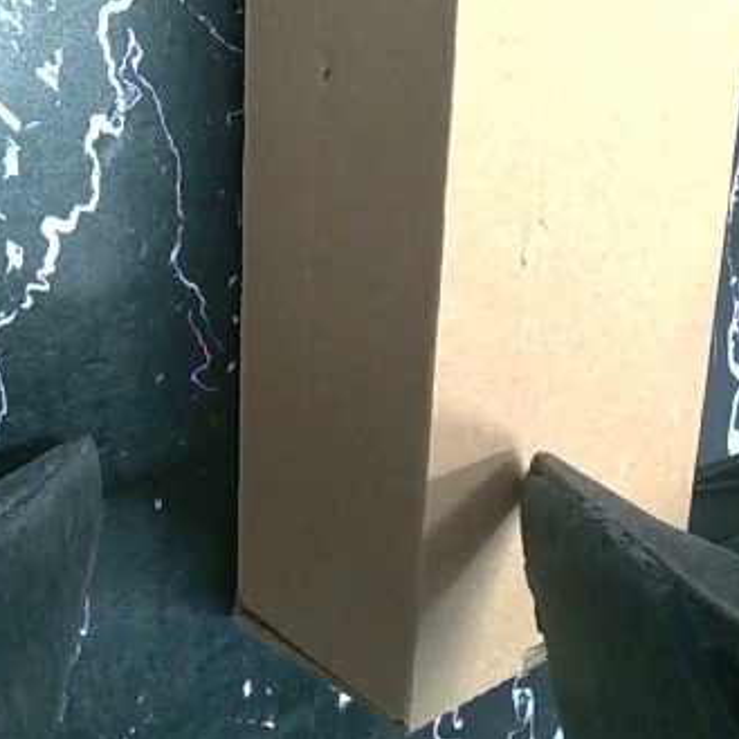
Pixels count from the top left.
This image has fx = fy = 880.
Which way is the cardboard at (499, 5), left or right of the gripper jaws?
Right
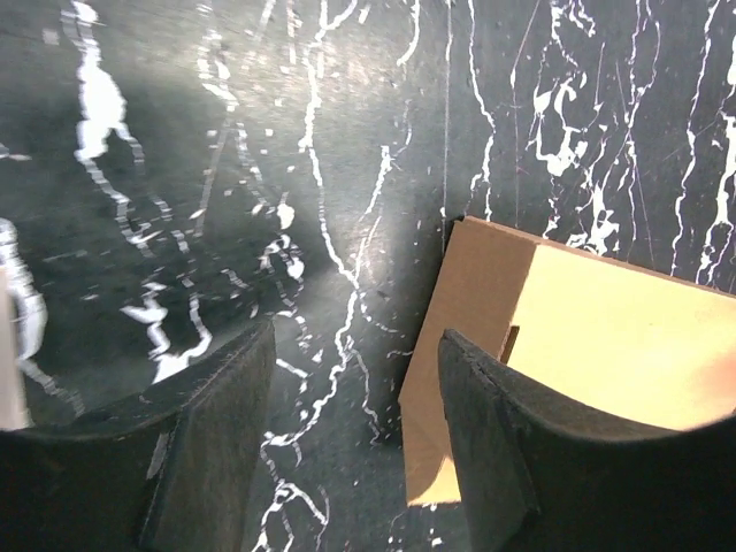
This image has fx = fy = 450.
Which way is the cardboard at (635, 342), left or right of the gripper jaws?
Right
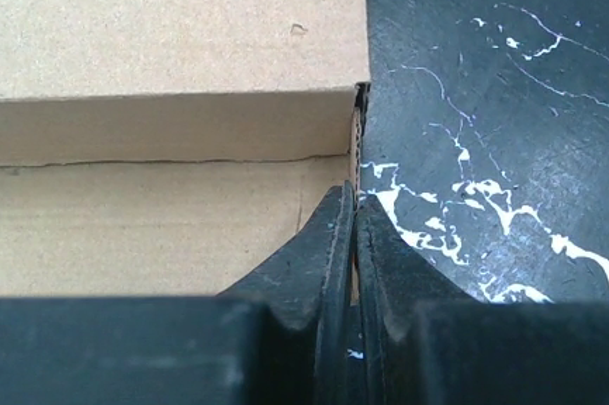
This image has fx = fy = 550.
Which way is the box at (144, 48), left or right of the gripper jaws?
Left
